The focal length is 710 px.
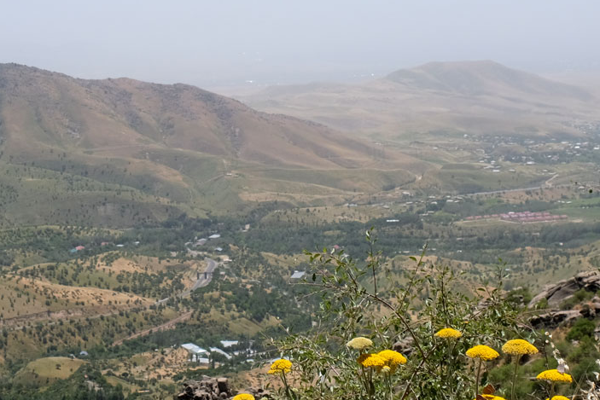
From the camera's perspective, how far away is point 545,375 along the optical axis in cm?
553

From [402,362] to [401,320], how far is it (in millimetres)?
1748

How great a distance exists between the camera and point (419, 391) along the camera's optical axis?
650 centimetres

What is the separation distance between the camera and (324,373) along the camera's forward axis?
22.8 ft

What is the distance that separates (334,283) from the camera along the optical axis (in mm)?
7546

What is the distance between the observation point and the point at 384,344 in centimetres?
728

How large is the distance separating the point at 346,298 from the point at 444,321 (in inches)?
42.6

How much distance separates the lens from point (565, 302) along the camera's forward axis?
26335mm

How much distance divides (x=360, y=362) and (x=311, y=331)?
11.4 feet

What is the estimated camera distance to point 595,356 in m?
16.4

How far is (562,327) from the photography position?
72.3 ft

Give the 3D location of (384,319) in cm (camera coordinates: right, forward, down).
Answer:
(85, 837, 134)

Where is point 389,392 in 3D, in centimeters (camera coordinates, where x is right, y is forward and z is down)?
(65, 598, 154)

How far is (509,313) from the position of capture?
7976 millimetres

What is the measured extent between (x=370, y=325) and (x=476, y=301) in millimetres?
1543

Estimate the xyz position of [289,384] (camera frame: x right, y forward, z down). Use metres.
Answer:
(-0.17, 7.51, 1.90)
